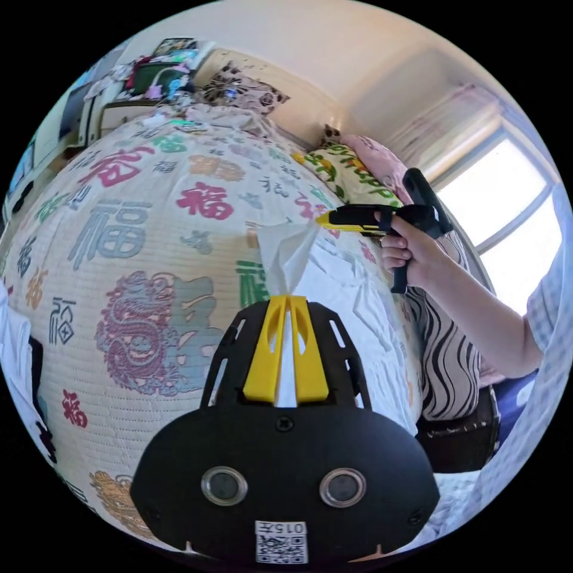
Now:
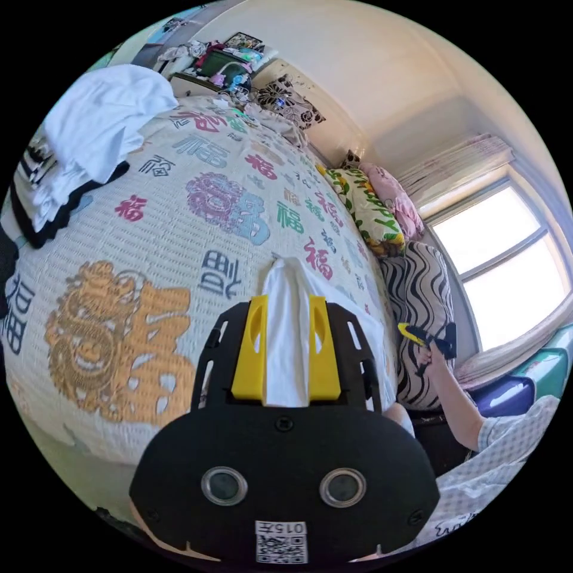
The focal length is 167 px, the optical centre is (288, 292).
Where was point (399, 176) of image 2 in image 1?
[388, 141]
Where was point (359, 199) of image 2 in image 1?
[350, 183]
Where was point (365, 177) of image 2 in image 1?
[352, 153]
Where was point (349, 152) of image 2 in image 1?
[326, 127]
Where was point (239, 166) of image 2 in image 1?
[167, 228]
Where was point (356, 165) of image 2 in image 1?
[337, 139]
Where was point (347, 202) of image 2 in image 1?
[337, 190]
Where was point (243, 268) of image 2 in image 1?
hidden
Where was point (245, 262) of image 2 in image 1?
hidden
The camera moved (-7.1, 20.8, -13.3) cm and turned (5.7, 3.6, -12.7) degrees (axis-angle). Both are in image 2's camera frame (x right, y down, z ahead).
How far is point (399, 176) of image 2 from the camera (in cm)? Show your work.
Match in image 1: (388, 141)
Lens distortion: too large to triangulate
Depth ~ 143.6 cm
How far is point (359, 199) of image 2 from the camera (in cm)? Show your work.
Match in image 1: (350, 183)
Lens distortion: too large to triangulate
Depth ~ 110.8 cm
